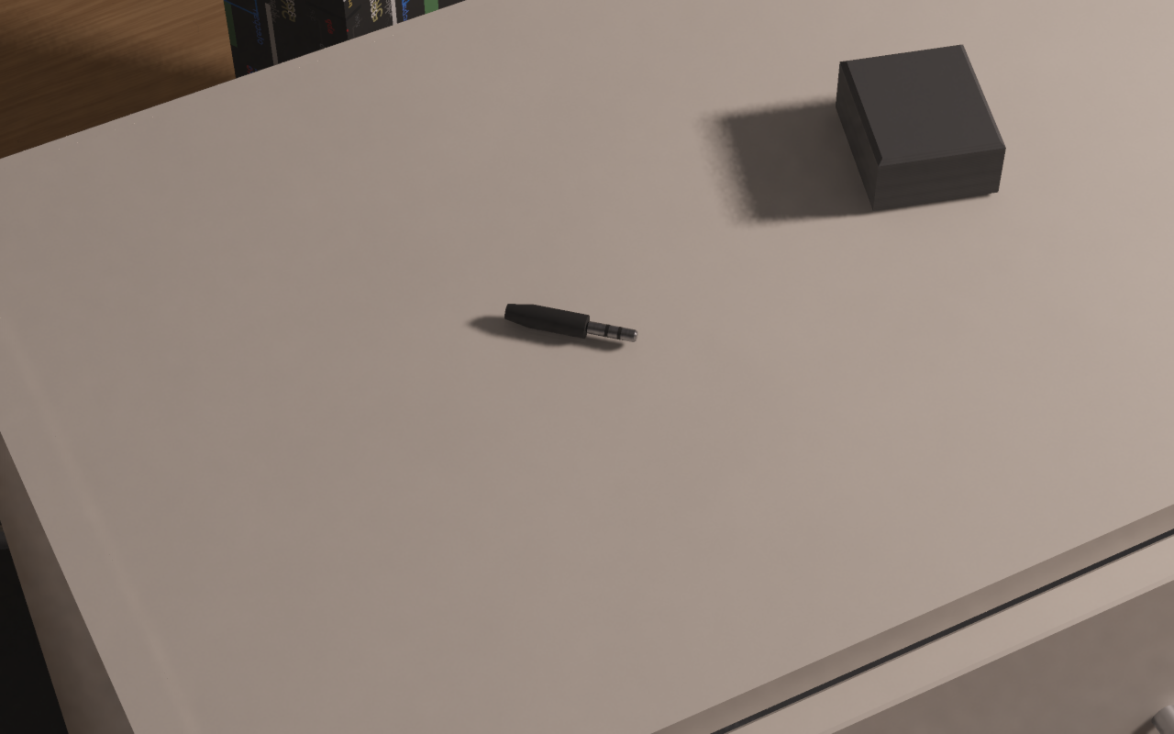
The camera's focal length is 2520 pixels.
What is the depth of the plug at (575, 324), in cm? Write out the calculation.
Actual size ~ 3.6 cm
Edges: (506, 311), (636, 336)
Size in the image = sqrt((636 - 506)**2 + (336 - 311)**2) = 132 px
Depth = focal length * actual size / size in the image = 2520 * 3.6 / 132 = 68.7 cm
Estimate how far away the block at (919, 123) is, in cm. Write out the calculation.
Actual size ~ 4.5 cm
Edges: (909, 52), (931, 201)
Size in the image = sqrt((931 - 909)**2 + (201 - 52)**2) = 151 px
Depth = focal length * actual size / size in the image = 2520 * 4.5 / 151 = 75.1 cm
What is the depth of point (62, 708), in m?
0.914
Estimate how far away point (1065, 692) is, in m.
0.671
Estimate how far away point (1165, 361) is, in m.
0.678
